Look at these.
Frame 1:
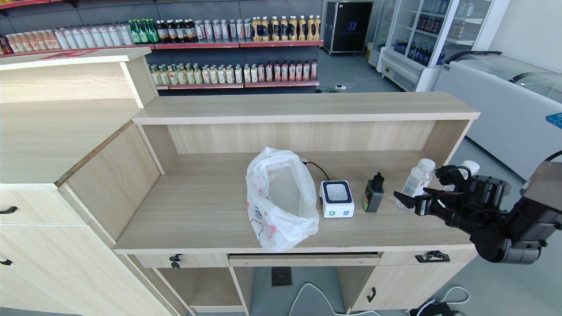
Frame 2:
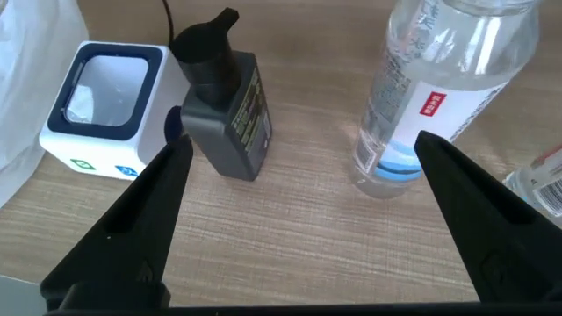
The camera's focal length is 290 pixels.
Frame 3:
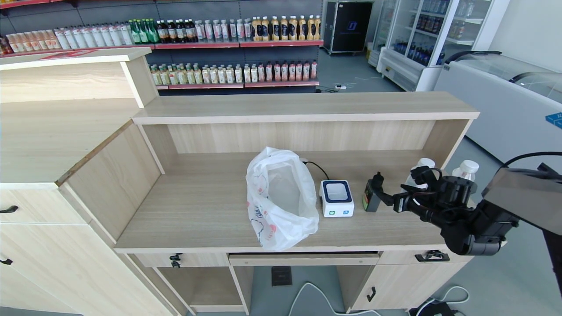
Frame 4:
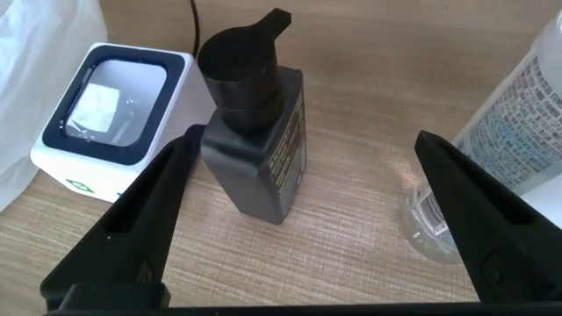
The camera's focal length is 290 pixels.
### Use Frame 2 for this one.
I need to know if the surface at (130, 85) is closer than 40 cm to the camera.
Yes.

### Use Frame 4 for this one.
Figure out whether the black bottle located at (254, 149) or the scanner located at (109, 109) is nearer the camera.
The black bottle, I think.

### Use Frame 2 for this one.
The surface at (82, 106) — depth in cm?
Depth: 24.2 cm.

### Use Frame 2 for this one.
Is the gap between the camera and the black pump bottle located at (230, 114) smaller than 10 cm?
No.

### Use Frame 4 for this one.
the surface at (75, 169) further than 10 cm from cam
Yes.

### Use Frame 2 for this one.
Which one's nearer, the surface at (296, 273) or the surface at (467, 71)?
It looks like the surface at (467, 71) is nearer.

